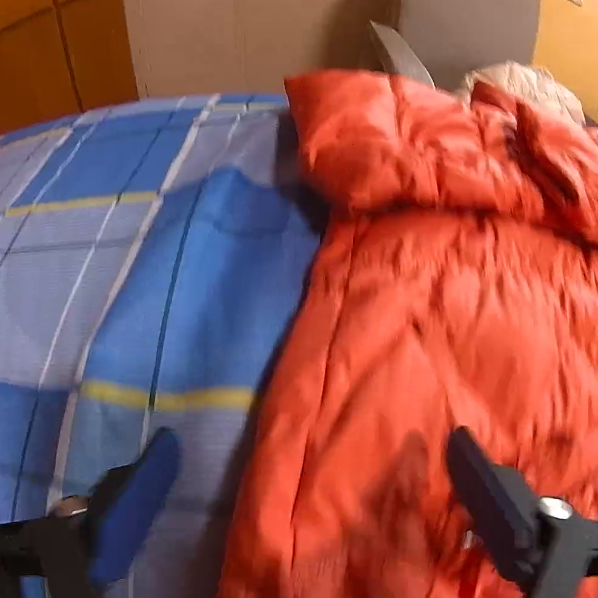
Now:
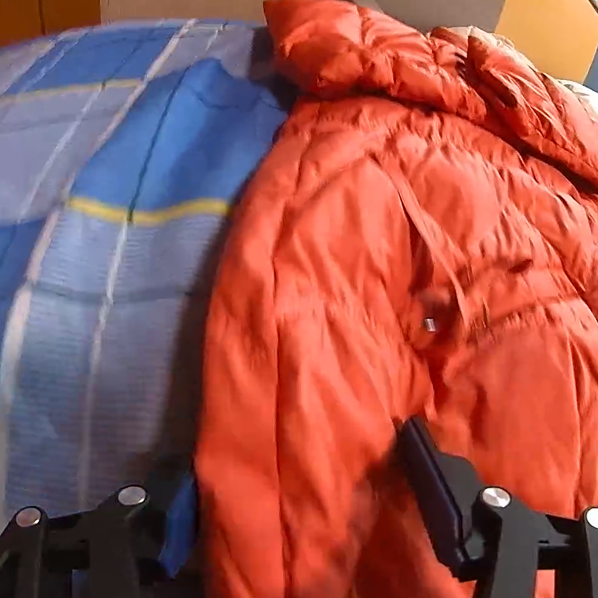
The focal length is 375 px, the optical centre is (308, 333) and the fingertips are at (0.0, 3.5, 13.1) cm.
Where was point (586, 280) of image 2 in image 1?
out of view
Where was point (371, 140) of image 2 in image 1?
[413, 295]
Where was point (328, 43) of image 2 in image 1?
[358, 150]
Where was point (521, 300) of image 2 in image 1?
[570, 479]
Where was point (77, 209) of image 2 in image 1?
[94, 395]
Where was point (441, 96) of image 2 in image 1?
[494, 201]
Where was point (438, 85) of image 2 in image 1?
[490, 188]
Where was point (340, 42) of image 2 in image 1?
[373, 146]
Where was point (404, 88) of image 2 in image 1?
[451, 197]
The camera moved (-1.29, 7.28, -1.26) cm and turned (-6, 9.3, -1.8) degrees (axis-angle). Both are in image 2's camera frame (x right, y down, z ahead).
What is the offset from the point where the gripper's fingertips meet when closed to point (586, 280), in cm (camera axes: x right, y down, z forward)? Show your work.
Same point in image 1: out of view, so can't triangulate
Depth ≈ 17.8 cm
Right of the camera ≈ 16.7 cm
Down from the camera ≈ -3.2 cm
From the fingertips = (right, down, depth) - fingertips = (16.7, -3.2, 17.8) - (0.0, 3.5, 13.1) = (16.7, -6.7, 4.7) cm
Between the fingers? no
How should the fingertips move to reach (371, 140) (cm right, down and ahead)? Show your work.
Same point in image 1: (413, 295)
Lens distortion: too large to triangulate
Depth ≈ 18.5 cm
Right of the camera ≈ 3.5 cm
Down from the camera ≈ -10.7 cm
From the fingertips = (right, down, depth) - fingertips = (3.5, -10.7, 18.5) - (0.0, 3.5, 13.1) = (3.5, -14.2, 5.4) cm
Between the fingers? no
